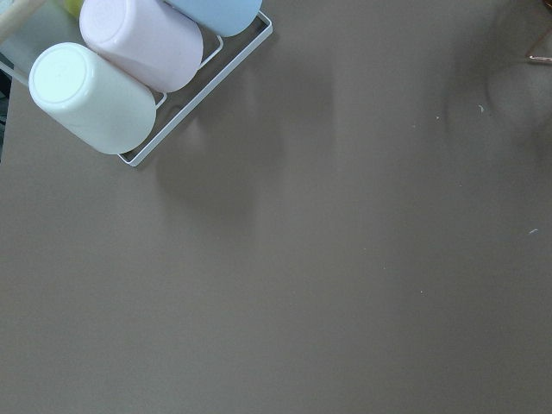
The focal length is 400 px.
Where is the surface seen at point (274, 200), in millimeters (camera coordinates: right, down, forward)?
(-2, -9, 430)

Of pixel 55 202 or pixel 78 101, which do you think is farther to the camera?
pixel 55 202

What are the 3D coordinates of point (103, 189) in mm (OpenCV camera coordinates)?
(-194, -23, 452)

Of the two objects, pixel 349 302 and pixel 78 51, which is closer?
pixel 78 51

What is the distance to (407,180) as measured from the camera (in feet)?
1.374

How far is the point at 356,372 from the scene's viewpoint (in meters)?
0.395

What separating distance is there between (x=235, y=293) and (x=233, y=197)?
103 mm

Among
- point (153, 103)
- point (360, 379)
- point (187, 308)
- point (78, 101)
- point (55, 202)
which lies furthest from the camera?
point (55, 202)

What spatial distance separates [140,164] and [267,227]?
0.532ft

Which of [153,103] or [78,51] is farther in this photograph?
[153,103]

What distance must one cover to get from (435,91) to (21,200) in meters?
0.478

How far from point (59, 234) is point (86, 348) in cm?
12.9

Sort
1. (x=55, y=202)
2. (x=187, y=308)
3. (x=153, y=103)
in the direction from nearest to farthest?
(x=153, y=103), (x=187, y=308), (x=55, y=202)

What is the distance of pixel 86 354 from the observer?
16.73 inches

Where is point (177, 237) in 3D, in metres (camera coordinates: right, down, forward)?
(-0.107, 0.031, 0.435)

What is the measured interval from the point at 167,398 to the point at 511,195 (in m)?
0.406

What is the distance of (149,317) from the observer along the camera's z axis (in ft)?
1.392

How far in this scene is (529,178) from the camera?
1.334ft

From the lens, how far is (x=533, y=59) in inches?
16.68

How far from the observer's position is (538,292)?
0.389 meters

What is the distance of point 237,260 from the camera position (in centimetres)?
42.4

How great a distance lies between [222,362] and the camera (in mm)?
410

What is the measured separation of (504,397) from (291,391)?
202mm
